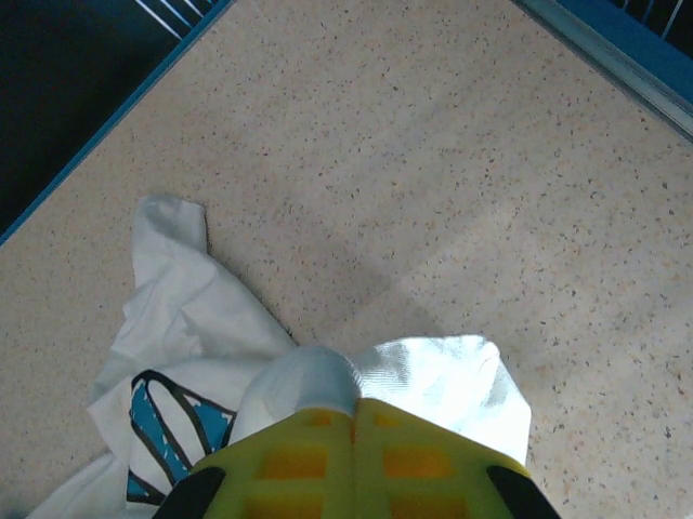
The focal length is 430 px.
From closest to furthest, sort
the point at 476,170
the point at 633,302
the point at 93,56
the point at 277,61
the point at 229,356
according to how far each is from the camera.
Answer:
the point at 633,302 < the point at 476,170 < the point at 229,356 < the point at 277,61 < the point at 93,56

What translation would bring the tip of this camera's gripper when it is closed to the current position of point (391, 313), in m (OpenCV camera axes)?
(0.033, 0.004, 0.241)

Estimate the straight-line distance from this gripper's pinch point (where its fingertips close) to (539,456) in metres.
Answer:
0.242

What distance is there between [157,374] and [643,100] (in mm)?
431

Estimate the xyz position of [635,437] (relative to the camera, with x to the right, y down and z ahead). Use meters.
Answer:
(0.178, 0.108, 0.260)

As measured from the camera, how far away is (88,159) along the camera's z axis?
0.513 metres

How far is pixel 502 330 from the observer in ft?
0.985

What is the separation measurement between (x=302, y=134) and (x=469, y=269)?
0.654ft

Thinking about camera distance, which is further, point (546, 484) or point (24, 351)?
point (24, 351)

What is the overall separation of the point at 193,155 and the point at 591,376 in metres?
0.411

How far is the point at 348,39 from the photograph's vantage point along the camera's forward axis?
15.57 inches

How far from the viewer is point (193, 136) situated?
0.450 m

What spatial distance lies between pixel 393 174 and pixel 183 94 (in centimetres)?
27.3

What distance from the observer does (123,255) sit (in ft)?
1.507

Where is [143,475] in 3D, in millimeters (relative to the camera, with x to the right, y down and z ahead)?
(-173, 179, 355)

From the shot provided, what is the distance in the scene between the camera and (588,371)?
0.905ft

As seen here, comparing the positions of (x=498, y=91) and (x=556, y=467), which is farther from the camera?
(x=498, y=91)

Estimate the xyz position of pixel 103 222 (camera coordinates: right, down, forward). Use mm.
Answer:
(-280, -48, 482)

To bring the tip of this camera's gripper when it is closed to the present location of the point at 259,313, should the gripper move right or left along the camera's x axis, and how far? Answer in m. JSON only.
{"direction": "left", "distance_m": 0.080}

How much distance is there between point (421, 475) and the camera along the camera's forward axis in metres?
0.072

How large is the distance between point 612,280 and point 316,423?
0.890 feet

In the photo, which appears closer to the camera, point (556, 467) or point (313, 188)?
point (556, 467)

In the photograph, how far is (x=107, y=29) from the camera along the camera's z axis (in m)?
0.453

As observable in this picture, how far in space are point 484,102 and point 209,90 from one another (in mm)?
289

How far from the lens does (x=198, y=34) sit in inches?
19.21

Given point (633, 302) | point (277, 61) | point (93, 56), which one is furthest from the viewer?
point (93, 56)

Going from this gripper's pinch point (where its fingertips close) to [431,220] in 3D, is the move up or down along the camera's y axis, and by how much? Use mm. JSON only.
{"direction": "up", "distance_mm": 69}
